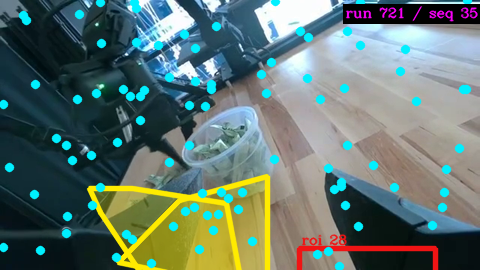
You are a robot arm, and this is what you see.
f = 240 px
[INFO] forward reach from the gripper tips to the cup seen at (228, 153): 14.0 cm
